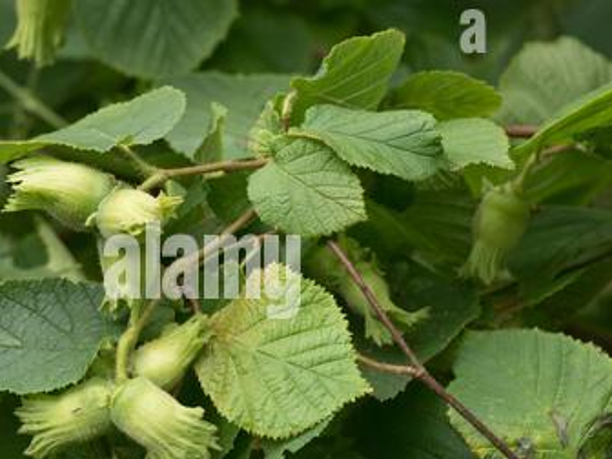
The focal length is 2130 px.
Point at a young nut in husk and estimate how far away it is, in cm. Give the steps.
Pixel: (356, 295)
Edges: (316, 248), (407, 328)
Size in the image = √((407 − 316)² + (328 − 248)²) = 121 px
Real size ≈ 3.2 cm
Depth = focal length × real size ÷ size in the image = 2130 × 3.2 ÷ 121 = 56.3 cm
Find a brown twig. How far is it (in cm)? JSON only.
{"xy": [456, 401], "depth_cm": 54.5}
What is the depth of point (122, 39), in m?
0.687
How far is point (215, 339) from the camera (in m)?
0.542
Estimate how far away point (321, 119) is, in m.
0.550
